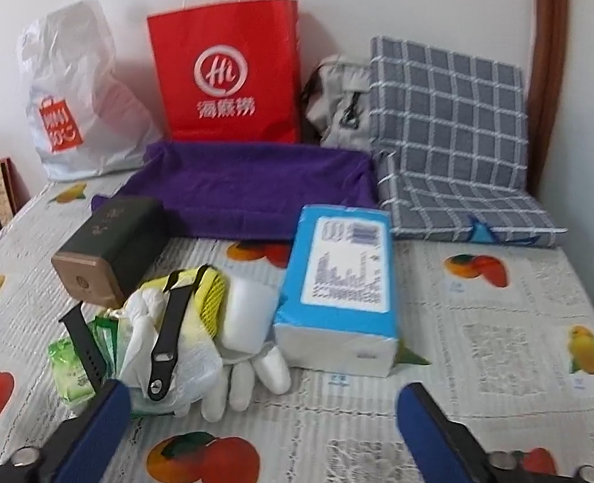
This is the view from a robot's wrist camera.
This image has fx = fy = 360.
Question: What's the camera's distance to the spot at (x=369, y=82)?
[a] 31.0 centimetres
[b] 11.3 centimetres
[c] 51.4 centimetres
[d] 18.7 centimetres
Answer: c

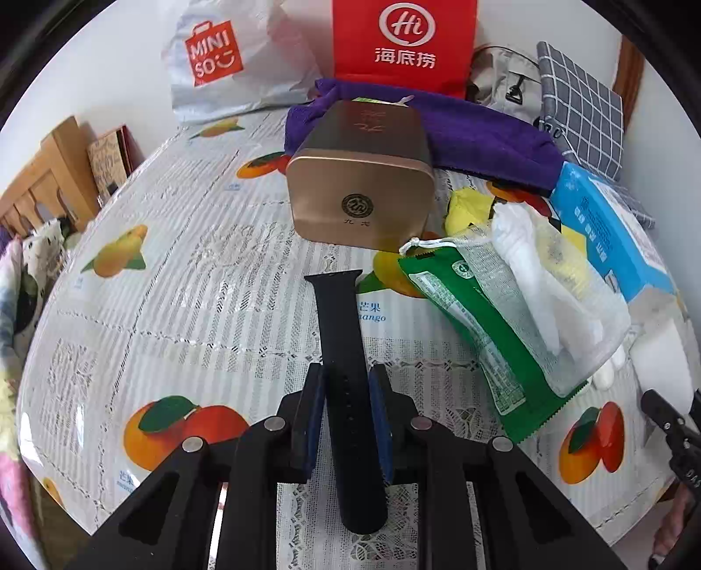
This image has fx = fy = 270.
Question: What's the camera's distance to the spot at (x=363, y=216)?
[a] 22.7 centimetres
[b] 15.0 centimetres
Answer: b

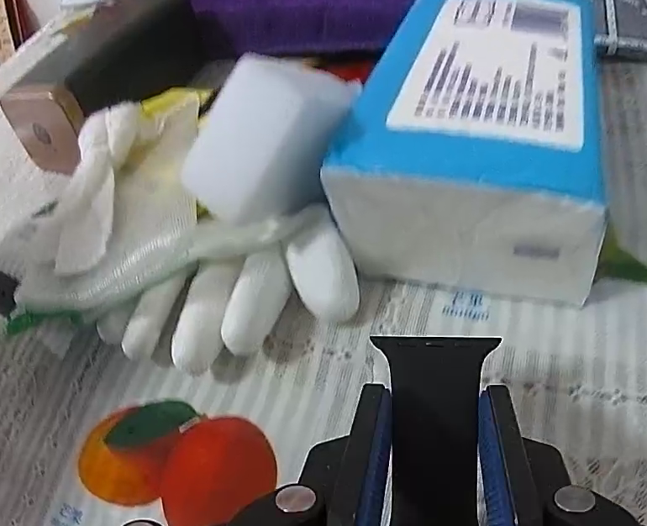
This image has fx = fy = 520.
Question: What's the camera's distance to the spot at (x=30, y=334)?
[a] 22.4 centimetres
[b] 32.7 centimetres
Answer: a

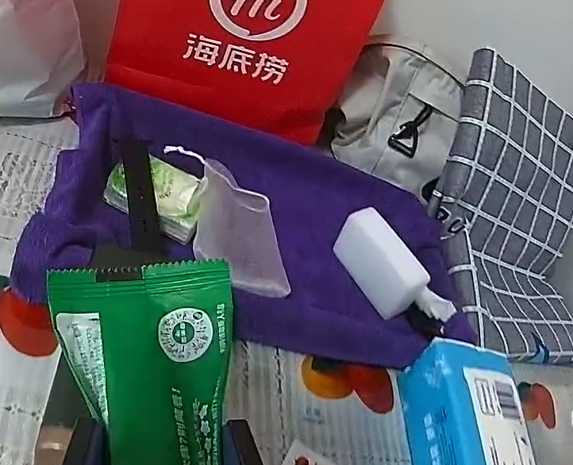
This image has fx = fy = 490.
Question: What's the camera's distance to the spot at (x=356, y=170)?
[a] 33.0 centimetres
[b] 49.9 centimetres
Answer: b

